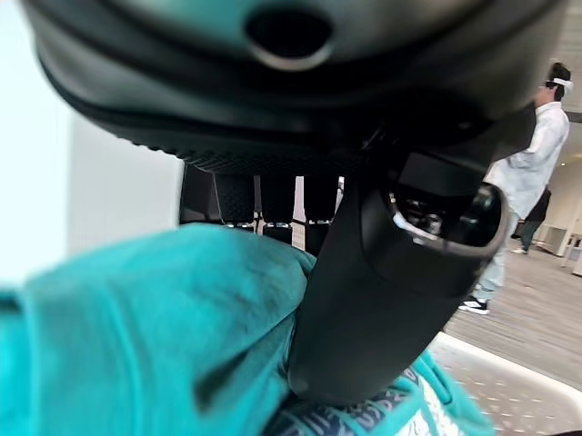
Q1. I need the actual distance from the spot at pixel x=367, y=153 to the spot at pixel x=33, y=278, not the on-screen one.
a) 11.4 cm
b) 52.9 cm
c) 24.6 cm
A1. a)

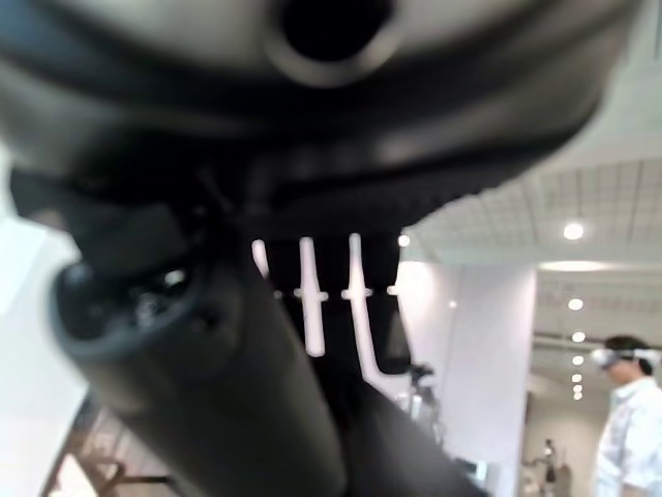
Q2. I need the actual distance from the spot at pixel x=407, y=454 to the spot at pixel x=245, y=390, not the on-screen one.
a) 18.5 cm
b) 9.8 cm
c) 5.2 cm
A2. c)

